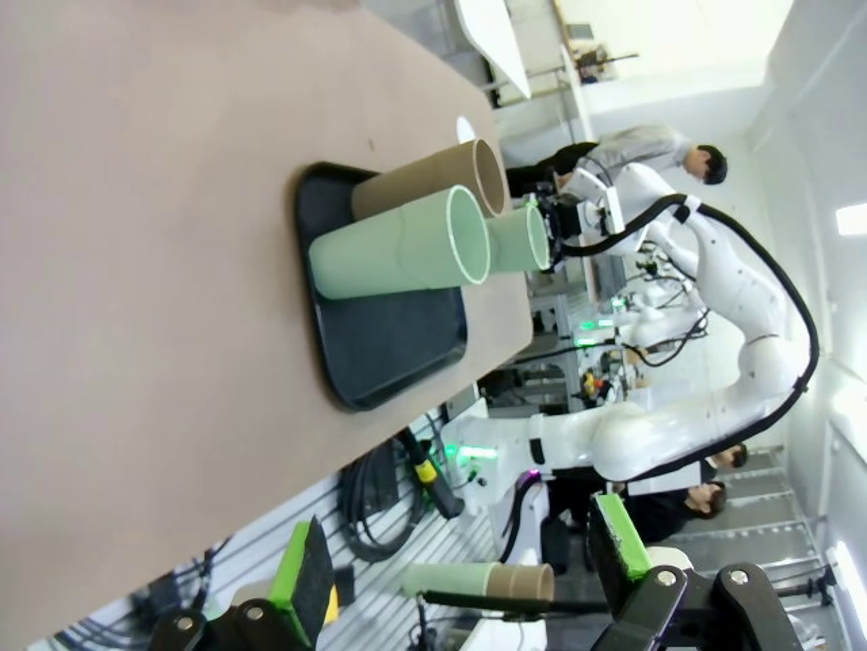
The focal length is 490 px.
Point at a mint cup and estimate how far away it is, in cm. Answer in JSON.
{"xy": [519, 236], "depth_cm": 60.2}
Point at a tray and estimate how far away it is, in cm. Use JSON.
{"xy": [386, 342], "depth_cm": 57.3}
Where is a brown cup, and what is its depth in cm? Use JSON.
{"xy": [510, 582], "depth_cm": 69.1}
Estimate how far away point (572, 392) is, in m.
2.29
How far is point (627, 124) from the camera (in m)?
3.88
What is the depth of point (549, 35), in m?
3.86
